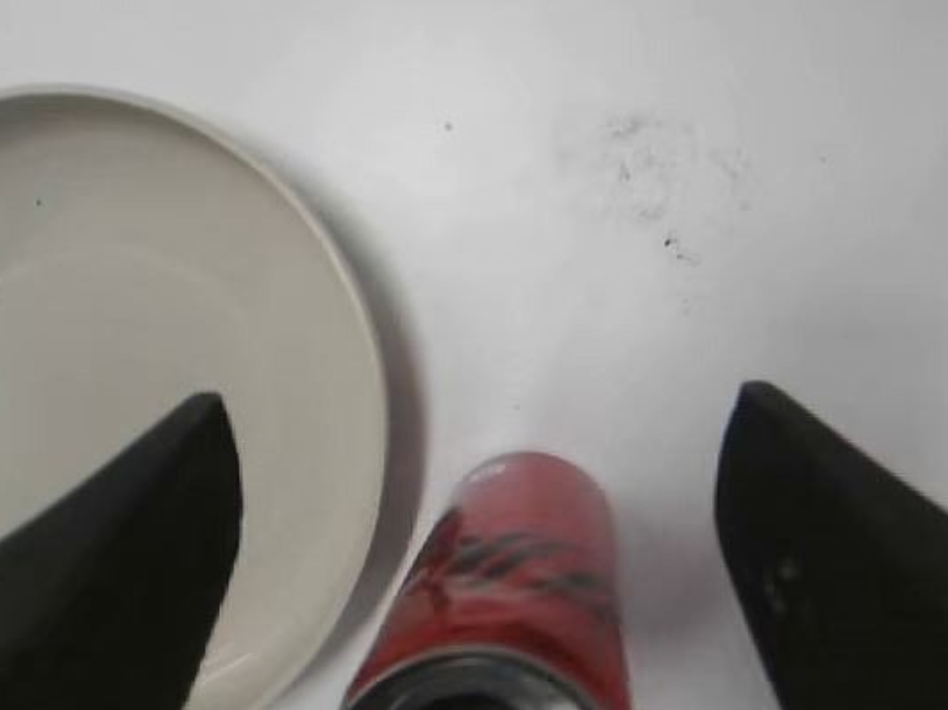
> how far r the fingers from the can at pixel (500, 635)
A. 9.8 centimetres
B. 4.9 centimetres
C. 2.5 centimetres
B
> how far till the fingertips are even with the plate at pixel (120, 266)
A. 27.4 centimetres
B. 15.4 centimetres
B
> In order to align with the plate, should the arm translate left or right?
A. right
B. left
B
